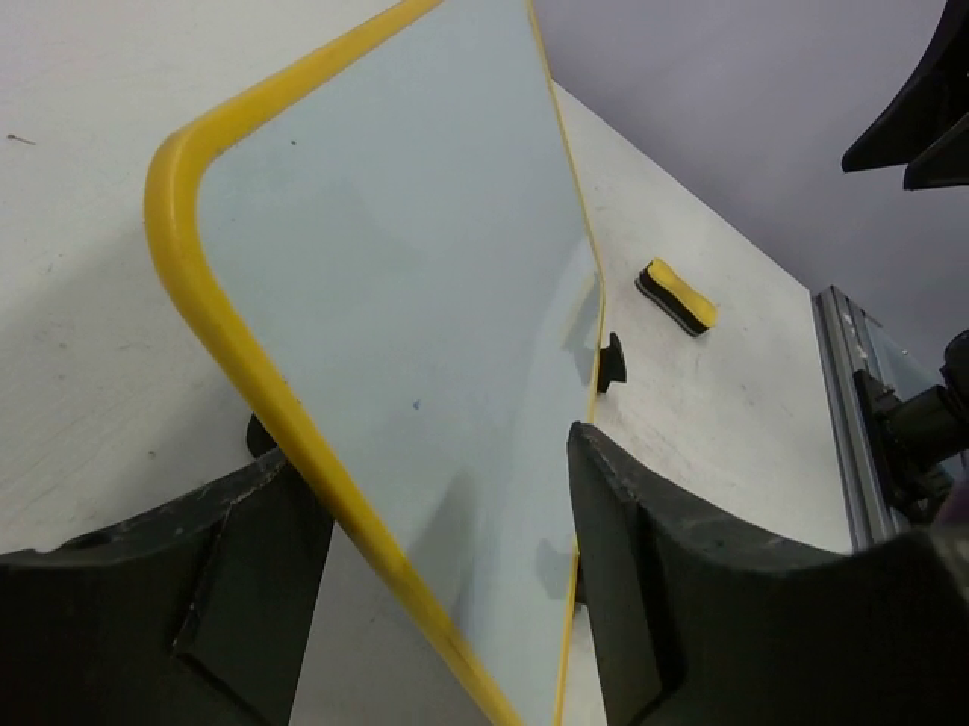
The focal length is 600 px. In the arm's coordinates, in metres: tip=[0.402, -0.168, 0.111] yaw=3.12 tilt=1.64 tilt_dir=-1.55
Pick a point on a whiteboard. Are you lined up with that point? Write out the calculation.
Whiteboard: at (368, 230)
Where the gripper would land if lowered vertically: (444, 444)
Gap right in the image ≈ -0.038 m
Gap up in the image ≈ 0.023 m
Image right, in the arm's axes = (cos(yaw), sin(yaw)) = (cos(3.12), sin(3.12)) = (-1.000, 0.022)
Image up, in the arm's axes = (-sin(yaw), cos(yaw)) = (-0.022, -1.000)
Move = gap right × image right + gap up × image up = -0.038 × (-1.000, 0.022) + 0.023 × (-0.022, -1.000) = (0.037, -0.024) m
Target = tip + move = (0.402, -0.168) + (0.037, -0.024) = (0.439, -0.192) m
Length of the move = √(0.037² + (-0.024)²) = 0.044 m
Lined up (within 0.02 m)? 0.044 ≥ 0.02, so no
